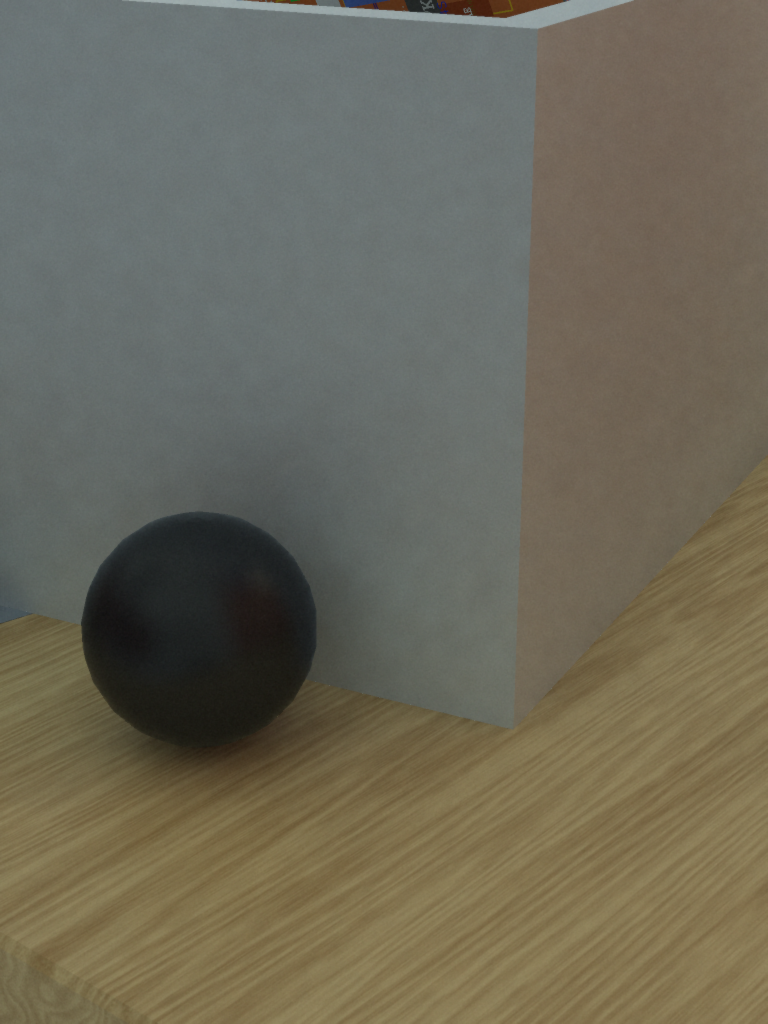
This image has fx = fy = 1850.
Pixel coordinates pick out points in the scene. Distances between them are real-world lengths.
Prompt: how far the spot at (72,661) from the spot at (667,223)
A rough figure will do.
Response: Roughly 199 millimeters.

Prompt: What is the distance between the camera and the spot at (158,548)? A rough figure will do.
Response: Roughly 428 millimeters.

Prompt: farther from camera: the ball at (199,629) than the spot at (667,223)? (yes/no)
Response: No.

